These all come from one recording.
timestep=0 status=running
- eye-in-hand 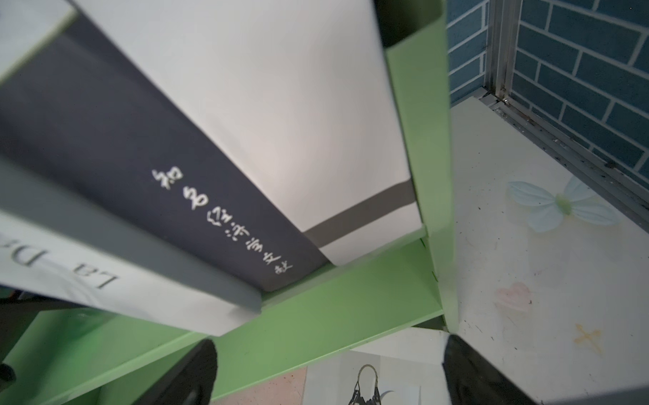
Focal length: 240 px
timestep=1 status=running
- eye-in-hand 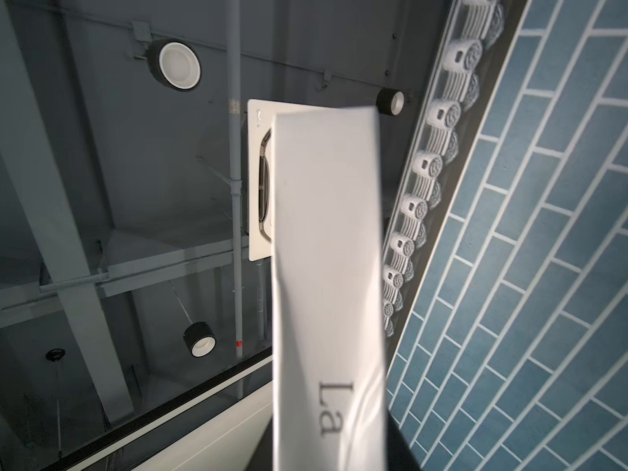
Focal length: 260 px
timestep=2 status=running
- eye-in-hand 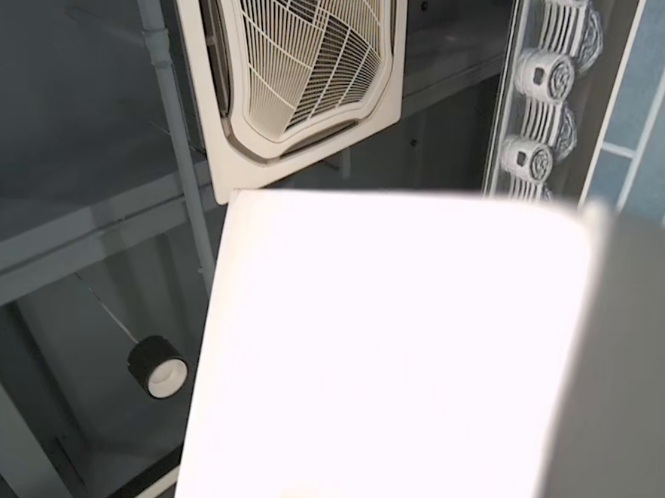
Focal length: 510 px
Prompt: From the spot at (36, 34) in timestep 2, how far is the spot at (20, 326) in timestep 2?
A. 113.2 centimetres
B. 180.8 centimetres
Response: A

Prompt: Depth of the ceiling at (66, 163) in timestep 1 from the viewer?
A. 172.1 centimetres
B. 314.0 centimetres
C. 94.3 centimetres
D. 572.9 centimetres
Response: A

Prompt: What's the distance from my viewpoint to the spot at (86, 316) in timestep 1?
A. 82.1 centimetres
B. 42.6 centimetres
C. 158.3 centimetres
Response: C

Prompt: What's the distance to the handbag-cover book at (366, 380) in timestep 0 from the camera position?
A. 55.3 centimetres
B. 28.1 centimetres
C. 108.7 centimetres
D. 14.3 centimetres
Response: B

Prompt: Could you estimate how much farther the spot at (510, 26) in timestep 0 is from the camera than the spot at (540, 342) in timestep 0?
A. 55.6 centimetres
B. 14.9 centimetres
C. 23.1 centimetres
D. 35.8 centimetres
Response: B

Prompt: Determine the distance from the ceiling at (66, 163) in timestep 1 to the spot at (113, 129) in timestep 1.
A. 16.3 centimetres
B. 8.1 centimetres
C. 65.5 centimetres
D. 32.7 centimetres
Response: D

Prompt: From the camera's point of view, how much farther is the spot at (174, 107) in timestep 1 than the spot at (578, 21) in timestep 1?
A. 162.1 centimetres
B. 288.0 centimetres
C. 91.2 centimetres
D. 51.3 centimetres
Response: A

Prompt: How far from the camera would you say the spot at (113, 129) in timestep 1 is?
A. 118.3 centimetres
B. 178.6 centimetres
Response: B

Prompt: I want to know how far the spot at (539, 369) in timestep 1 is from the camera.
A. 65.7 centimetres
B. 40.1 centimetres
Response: B

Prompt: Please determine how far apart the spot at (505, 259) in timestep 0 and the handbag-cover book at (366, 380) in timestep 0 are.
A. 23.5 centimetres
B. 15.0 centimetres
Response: A

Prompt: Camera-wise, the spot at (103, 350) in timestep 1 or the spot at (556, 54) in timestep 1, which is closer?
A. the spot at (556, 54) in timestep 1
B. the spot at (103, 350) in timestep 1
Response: A

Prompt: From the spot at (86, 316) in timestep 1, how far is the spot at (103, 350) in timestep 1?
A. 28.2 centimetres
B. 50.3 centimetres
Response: A

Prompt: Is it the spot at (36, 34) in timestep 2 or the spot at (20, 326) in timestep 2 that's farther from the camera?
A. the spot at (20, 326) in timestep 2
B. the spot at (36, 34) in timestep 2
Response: A

